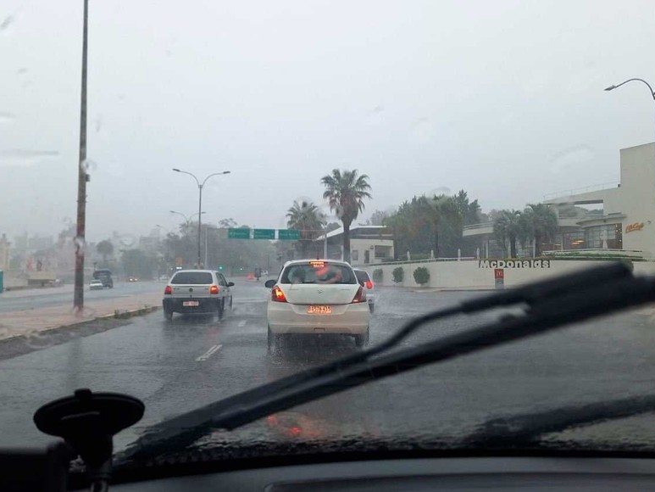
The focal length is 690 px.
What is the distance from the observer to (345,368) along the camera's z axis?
4.32 meters

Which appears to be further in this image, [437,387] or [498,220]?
[498,220]

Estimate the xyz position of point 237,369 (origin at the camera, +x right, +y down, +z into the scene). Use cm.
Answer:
(-105, 144, 800)

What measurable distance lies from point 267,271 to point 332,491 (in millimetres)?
33395

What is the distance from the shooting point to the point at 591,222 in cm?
1113

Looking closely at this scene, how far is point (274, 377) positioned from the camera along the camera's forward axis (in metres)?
7.01

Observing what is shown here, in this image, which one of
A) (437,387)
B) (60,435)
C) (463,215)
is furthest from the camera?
(463,215)

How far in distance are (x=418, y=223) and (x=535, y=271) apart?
7.76 meters

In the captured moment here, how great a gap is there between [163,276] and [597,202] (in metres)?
40.3

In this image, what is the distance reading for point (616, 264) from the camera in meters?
3.97

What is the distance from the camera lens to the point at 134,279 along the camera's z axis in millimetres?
52829

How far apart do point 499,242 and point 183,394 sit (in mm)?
5998

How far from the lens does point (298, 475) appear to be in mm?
3437

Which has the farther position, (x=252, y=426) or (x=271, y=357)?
(x=271, y=357)

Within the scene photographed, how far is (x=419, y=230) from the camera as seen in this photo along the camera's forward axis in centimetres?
1393

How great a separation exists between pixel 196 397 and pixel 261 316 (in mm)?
11361

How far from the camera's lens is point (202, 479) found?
3.37 meters

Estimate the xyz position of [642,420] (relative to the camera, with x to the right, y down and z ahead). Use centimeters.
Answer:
(188, 104, 413)

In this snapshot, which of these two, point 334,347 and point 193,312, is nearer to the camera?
point 334,347

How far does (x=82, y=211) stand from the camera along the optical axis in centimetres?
2018

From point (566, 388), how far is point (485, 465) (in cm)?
206

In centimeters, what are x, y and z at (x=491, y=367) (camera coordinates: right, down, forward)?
(143, 106, 603)

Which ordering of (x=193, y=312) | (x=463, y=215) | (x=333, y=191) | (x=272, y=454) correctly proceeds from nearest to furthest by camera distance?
(x=272, y=454) → (x=463, y=215) → (x=193, y=312) → (x=333, y=191)
